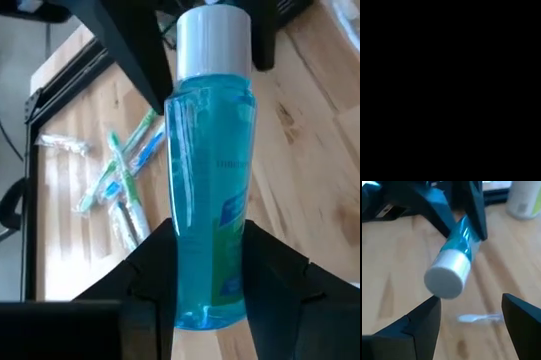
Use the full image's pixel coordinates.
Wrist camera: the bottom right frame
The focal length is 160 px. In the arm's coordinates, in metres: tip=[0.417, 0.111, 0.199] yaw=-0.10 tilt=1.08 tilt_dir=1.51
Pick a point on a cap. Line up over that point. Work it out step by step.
Cap: at (448, 276)
Spot straight below the gripper: (474, 298)
Gap right in the picture ≈ -0.014 m
Gap up in the picture ≈ -0.004 m
Picture right, in the arm's axes = (cos(yaw), sin(yaw)) = (cos(-0.10), sin(-0.10)) = (0.995, -0.100)
Picture up, in the arm's axes = (-sin(yaw), cos(yaw)) = (0.100, 0.995)
Move = gap right × picture right + gap up × picture up = -0.014 × (0.995, -0.100) + (-0.004) × (0.100, 0.995) = (-0.014, -0.003) m
New position = tip + move = (0.417, 0.111) + (-0.014, -0.003) = (0.403, 0.108) m
Length of the move = √((-0.014)² + (-0.003)²) = 0.014 m
Lined up already (within 0.02 m)? 0.014 < 0.02, so yes
